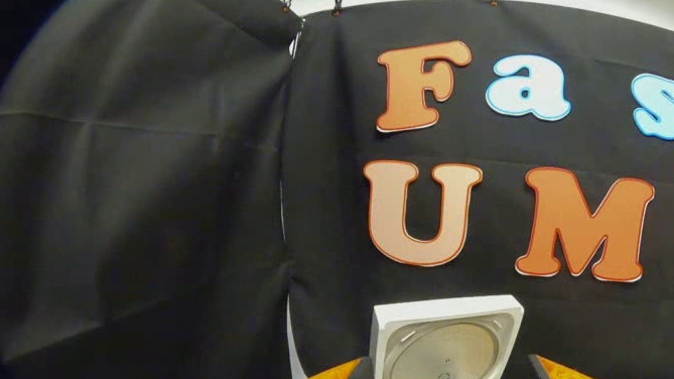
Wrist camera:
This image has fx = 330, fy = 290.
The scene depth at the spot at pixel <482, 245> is 736 mm.
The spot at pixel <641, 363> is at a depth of 458 mm.
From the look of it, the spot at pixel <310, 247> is 974 mm from the camera.
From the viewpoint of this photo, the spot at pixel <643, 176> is 544 mm away.
